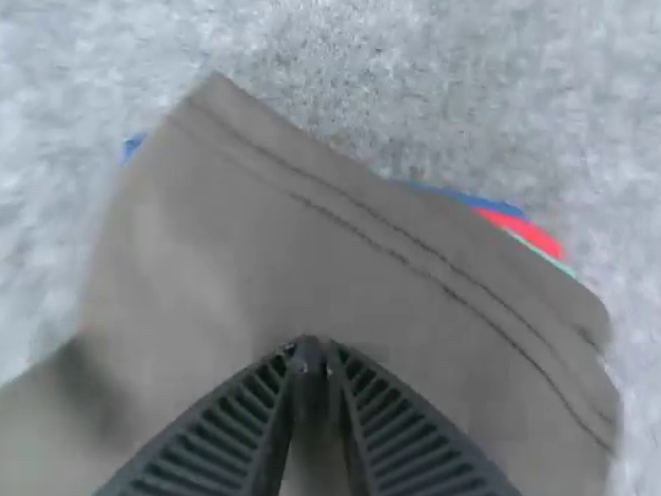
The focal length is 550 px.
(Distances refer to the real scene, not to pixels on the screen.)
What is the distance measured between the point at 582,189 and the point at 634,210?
0.077 ft

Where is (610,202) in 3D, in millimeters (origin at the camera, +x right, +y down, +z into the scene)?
(114, -18, 224)

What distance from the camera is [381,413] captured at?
0.342 ft

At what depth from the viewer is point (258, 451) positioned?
95 millimetres

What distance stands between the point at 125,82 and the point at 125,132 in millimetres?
17

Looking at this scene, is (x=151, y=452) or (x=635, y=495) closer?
(x=151, y=452)

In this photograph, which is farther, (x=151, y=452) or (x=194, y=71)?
(x=194, y=71)

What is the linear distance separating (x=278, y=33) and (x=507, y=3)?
87 millimetres

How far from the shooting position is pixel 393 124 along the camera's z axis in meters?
0.213

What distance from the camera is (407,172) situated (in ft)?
0.702

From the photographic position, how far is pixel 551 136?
0.220 m

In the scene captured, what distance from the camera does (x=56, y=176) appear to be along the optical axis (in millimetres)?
198

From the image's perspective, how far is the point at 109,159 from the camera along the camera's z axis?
199 mm

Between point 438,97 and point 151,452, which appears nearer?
point 151,452

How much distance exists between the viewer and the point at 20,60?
19.5 cm

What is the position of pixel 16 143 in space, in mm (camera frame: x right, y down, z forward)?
(-108, -36, 196)

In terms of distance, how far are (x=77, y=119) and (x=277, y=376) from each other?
132mm
